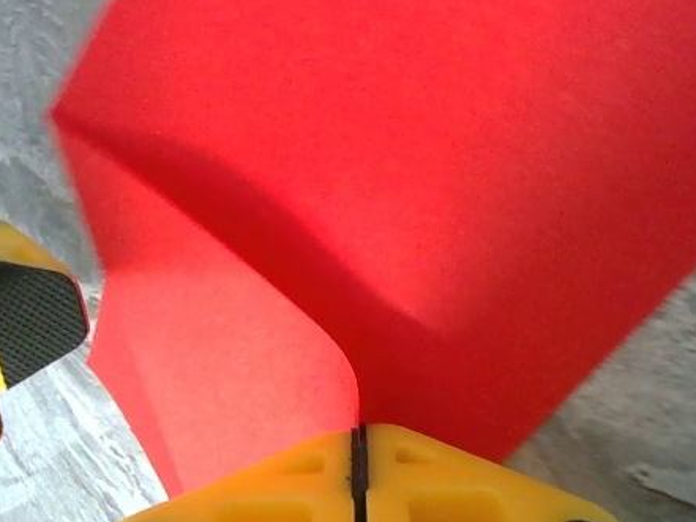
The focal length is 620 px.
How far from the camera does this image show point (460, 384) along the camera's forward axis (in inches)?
3.55

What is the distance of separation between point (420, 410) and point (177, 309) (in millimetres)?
64

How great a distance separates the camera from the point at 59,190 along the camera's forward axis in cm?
16.2

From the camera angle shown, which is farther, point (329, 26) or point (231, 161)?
point (231, 161)

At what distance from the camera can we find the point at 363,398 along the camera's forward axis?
10.4cm

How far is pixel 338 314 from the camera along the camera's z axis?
10.3cm

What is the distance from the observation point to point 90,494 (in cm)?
21.2

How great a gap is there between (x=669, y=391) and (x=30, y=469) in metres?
0.255

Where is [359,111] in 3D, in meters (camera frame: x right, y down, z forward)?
(0.002, -0.022, 0.088)

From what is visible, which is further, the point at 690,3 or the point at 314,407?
the point at 314,407

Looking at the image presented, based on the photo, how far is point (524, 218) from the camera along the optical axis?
76 millimetres

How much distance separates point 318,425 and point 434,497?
4.5 cm

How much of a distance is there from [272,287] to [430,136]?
0.147 feet

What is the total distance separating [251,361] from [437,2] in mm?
77

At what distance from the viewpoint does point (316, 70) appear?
9.1 cm

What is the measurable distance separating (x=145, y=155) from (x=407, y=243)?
6.7 cm

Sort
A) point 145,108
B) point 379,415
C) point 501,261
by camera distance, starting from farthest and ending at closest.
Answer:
point 145,108 → point 379,415 → point 501,261

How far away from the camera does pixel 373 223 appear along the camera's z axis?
9.2 centimetres

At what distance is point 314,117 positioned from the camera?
3.69 inches

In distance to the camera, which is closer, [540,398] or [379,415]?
[540,398]

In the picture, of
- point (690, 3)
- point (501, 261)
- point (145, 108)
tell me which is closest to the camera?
point (690, 3)

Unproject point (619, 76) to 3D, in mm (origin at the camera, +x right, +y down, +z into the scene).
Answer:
(29, -20, 64)

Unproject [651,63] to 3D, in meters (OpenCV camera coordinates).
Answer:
(0.031, -0.020, 0.061)
